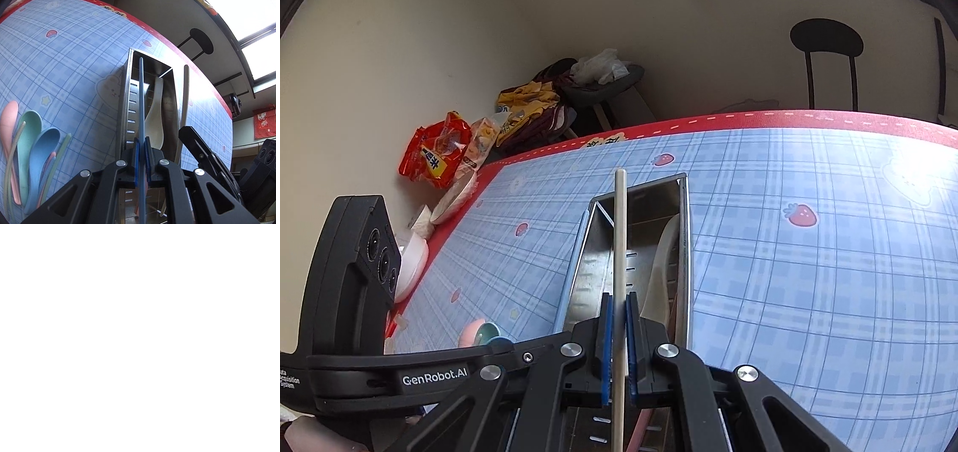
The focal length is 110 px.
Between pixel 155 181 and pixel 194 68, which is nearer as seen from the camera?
pixel 155 181

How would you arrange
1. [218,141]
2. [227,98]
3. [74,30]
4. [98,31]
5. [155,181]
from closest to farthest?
[155,181], [74,30], [98,31], [218,141], [227,98]

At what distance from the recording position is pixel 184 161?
0.209m

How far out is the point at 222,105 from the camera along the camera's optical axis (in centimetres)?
40.1

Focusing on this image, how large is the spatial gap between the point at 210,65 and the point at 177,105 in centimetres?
115.8

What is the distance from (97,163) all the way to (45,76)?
0.487ft

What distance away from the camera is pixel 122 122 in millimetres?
127

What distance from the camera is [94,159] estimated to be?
13.4 centimetres

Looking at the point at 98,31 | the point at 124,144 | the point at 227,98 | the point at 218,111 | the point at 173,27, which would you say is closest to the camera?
the point at 124,144

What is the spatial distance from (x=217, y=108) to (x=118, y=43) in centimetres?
39.9

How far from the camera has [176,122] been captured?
170 mm

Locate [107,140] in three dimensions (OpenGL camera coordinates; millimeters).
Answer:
(-43, -39, -150)

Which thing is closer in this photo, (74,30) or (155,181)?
(155,181)

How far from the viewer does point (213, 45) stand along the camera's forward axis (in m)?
0.749

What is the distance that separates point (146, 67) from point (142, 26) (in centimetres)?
18.1

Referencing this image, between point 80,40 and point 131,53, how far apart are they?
0.110 meters

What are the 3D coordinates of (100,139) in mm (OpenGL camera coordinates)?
(-50, -38, -146)

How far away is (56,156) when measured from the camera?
10.9 cm

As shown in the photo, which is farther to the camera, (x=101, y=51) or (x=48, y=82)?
(x=101, y=51)

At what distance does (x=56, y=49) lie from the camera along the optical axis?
0.137 metres

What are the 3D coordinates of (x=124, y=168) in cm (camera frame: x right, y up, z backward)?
(-1.0, -4.0, -7.4)

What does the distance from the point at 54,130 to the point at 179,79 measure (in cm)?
27.7

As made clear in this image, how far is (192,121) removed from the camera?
253mm
